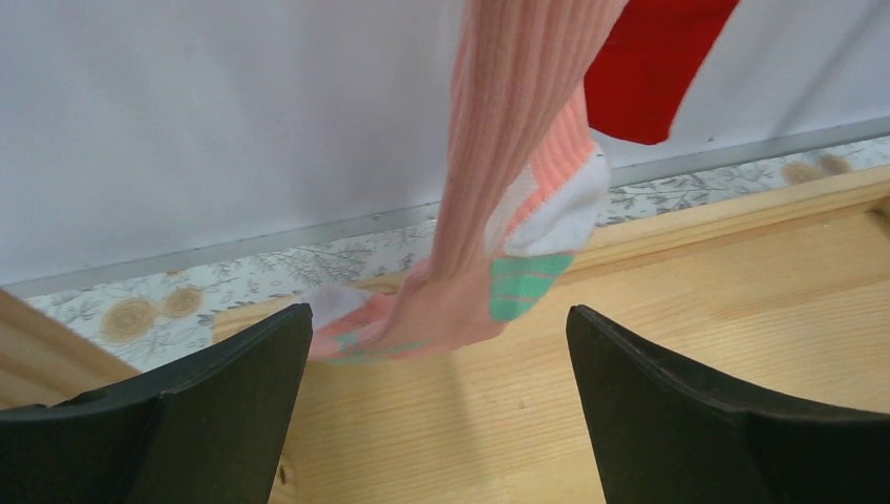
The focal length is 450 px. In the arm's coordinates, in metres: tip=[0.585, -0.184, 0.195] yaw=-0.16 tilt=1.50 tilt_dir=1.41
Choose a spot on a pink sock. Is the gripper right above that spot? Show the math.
Pink sock: at (524, 193)
Where the gripper would land: (440, 313)
Gap right in the picture ≈ 0.028 m
Gap up in the picture ≈ 0.035 m
Picture right, in the arm's axes = (cos(yaw), sin(yaw)) = (cos(-0.16), sin(-0.16)) = (0.987, -0.159)
Picture up, in the arm's axes = (-sin(yaw), cos(yaw)) = (0.159, 0.987)
Move = gap right × picture right + gap up × picture up = 0.028 × (0.987, -0.159) + 0.035 × (0.159, 0.987) = (0.033, 0.030) m
Target = tip + move = (0.585, -0.184) + (0.033, 0.030) = (0.618, -0.154) m
Distance to move = √(0.033² + 0.030²) = 0.045 m
Lined up (within 0.02 m)? 0.045 ≥ 0.02, so no
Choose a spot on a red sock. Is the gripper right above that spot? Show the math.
Red sock: at (665, 32)
Where the gripper would land: (440, 313)
Gap right in the picture ≈ 0.107 m
Gap up in the picture ≈ 0.143 m
Picture right, in the arm's axes = (cos(yaw), sin(yaw)) = (cos(-0.16), sin(-0.16)) = (0.987, -0.159)
Picture up, in the arm's axes = (-sin(yaw), cos(yaw)) = (0.159, 0.987)
Move = gap right × picture right + gap up × picture up = 0.107 × (0.987, -0.159) + 0.143 × (0.159, 0.987) = (0.128, 0.124) m
Target = tip + move = (0.585, -0.184) + (0.128, 0.124) = (0.713, -0.060) m
Distance to move = √(0.128² + 0.124²) = 0.178 m
Lined up (within 0.02 m)? 0.178 ≥ 0.02, so no
